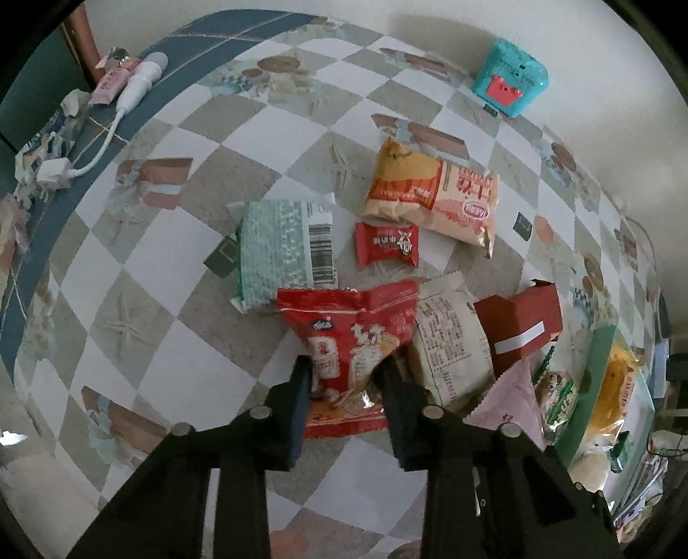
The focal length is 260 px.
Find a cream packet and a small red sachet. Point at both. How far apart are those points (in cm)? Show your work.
Cream packet: at (452, 340), depth ≈ 14.6 cm
Small red sachet: at (387, 245), depth ≈ 15.8 cm
Gap in the image plane ≈ 6.8 cm
Depth gap = 15.8 - 14.6 = 1.2 cm
Total distance = sqrt(gap in the image plane^2 + depth gap^2) = sqrt(6.8^2 + 1.2^2) = 6.9 cm
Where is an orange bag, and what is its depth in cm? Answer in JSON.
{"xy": [430, 189], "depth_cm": 14.6}
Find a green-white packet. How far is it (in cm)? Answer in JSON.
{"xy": [280, 258], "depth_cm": 13.3}
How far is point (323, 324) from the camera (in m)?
0.119
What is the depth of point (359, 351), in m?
0.116
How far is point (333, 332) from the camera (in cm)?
11.8
